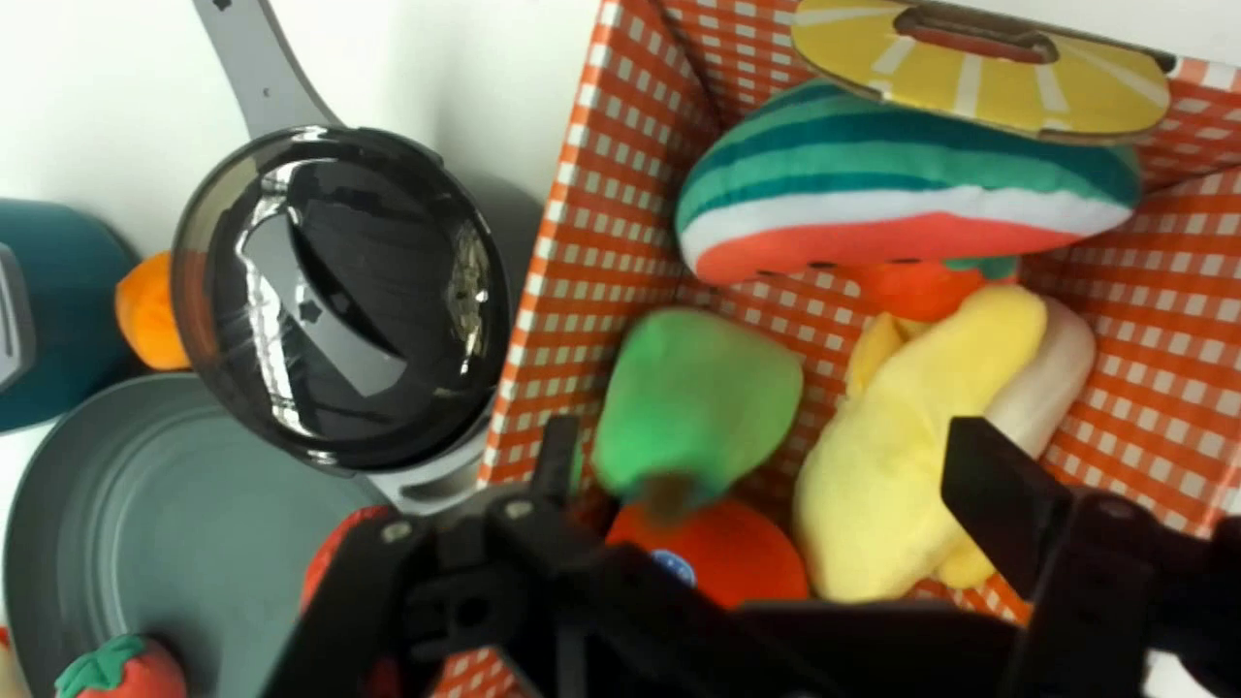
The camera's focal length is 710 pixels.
The grey plate at pixel (175, 520) is at a depth of 36.2 cm.
The estimated distance from the yellow banana plush at pixel (880, 536) to the green pear plush toy at pixel (704, 389) is 7.4 cm.
The span of the green pear plush toy at pixel (704, 389) from edge to edge is 5.7 cm.
In camera coordinates, the green pear plush toy at pixel (704, 389) has a depth of 22.2 cm.
